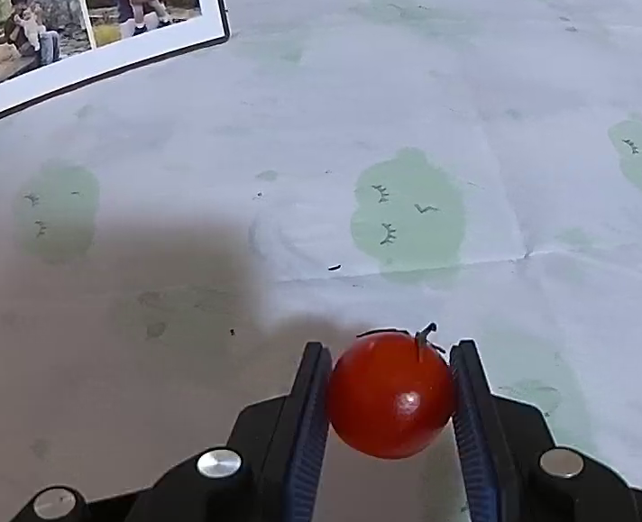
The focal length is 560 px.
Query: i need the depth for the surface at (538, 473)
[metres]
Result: Around 0.073 m
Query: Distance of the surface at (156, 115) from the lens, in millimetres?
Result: Around 270 mm
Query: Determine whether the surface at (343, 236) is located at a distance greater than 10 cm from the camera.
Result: Yes
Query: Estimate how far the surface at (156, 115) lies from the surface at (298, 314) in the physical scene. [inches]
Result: Around 5.8 in
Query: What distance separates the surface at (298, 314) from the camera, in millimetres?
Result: Around 185 mm
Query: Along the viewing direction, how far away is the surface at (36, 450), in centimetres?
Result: Around 15.5 cm
